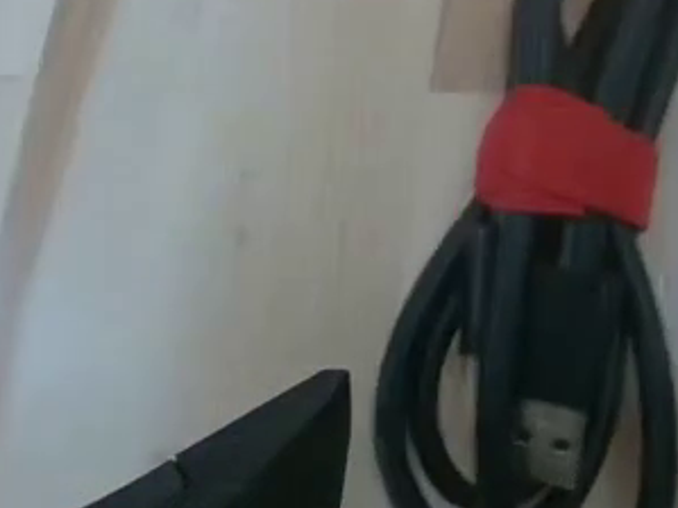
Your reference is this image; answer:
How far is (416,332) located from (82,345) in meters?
0.071

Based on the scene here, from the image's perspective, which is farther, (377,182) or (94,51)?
(94,51)

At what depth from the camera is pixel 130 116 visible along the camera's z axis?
16.3 centimetres

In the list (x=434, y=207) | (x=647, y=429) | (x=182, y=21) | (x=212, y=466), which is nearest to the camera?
(x=212, y=466)

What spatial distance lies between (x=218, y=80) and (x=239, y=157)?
18mm

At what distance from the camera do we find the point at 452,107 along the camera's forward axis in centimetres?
14.2

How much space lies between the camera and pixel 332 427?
0.095 metres

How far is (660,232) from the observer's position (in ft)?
0.409

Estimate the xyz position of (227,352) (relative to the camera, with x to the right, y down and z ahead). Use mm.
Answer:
(-20, 19, 144)

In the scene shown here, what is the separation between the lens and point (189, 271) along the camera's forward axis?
150mm

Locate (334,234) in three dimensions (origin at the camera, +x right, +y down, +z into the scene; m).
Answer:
(0.000, -0.004, 0.143)

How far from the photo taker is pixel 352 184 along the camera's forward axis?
5.69 inches

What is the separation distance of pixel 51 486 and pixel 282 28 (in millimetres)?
101

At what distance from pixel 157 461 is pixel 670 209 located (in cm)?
10.5

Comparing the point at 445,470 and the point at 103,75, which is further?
the point at 103,75

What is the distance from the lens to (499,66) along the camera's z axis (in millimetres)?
141

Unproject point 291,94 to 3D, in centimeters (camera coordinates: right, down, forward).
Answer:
(-0.9, -3.2, 15.3)

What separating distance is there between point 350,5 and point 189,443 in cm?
9.2

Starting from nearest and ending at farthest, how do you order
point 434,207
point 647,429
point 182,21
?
point 647,429 → point 434,207 → point 182,21

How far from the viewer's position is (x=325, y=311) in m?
0.140

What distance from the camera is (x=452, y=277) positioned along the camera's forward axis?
12.0 cm

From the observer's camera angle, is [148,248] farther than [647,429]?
Yes
